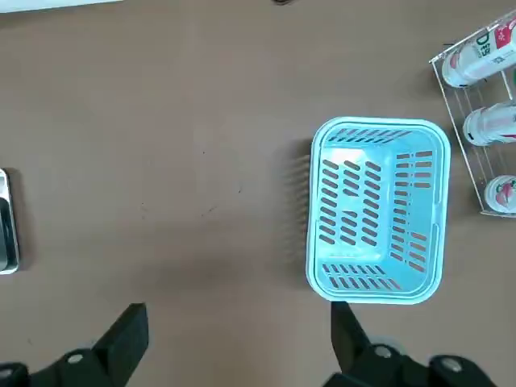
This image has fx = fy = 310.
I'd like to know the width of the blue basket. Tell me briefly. About 8.1 inches across.
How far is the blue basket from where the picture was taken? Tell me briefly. Maybe 23.7 inches.
